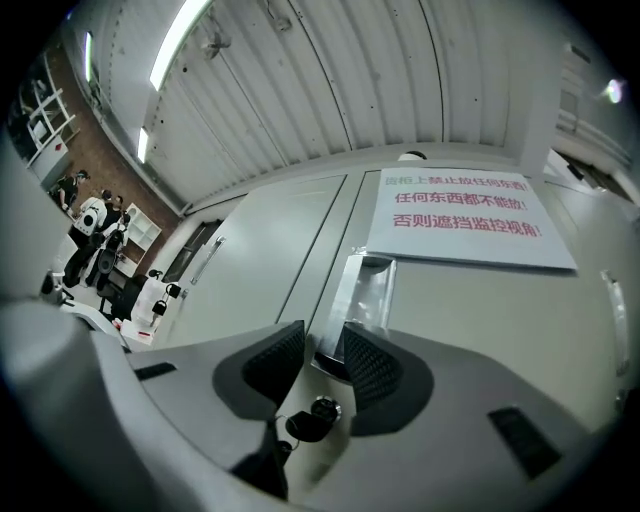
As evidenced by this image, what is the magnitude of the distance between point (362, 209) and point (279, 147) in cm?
163.8

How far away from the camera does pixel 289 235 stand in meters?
0.195

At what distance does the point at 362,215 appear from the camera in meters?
0.166

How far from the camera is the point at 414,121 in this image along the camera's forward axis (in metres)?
0.786

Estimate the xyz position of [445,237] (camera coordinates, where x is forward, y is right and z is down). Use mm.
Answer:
(112, 107, -12)

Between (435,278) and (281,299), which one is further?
(281,299)

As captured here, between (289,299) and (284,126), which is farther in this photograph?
(284,126)

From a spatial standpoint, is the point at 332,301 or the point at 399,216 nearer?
the point at 332,301

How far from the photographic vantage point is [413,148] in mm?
875

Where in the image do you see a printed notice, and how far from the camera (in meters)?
(460, 214), 0.117 meters

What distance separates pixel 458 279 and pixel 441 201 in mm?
89

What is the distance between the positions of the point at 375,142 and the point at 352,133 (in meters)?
0.201

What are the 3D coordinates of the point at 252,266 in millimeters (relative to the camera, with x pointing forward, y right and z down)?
(190, -95, 21)

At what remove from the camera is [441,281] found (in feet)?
0.320

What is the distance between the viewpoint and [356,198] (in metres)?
0.189

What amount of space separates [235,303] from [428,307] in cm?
19.8

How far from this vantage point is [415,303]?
0.098 meters

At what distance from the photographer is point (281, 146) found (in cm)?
133.7
